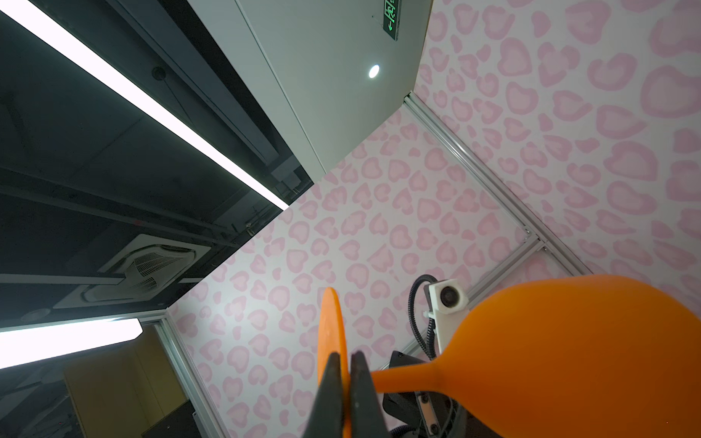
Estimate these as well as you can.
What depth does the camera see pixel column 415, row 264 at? Roughly 30.1 inches
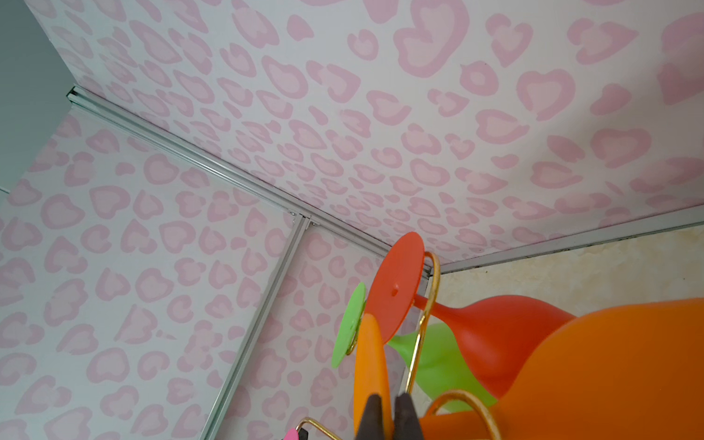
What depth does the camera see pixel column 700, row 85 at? Roughly 9.9 inches
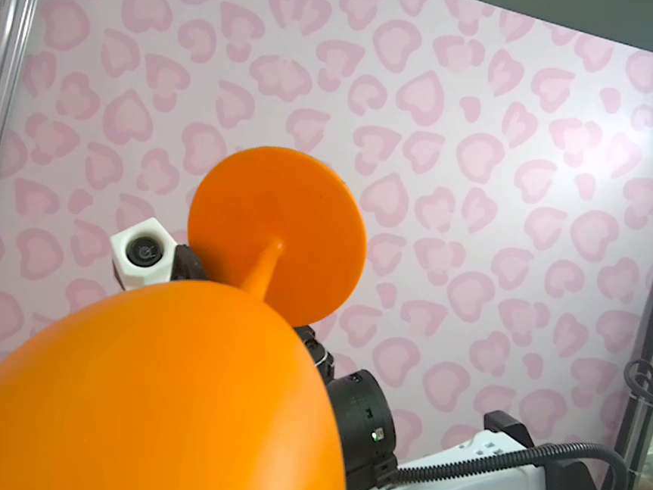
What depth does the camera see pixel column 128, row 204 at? Roughly 29.7 inches
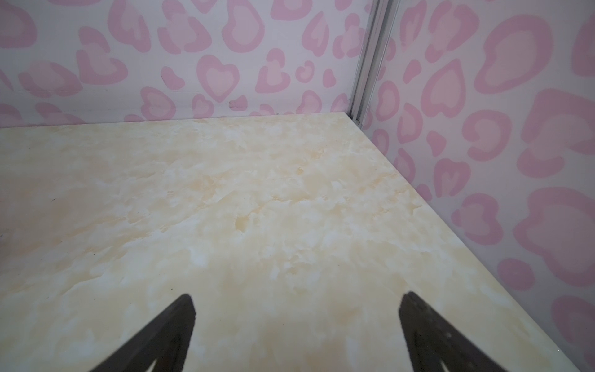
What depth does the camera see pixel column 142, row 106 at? Roughly 15.0 inches
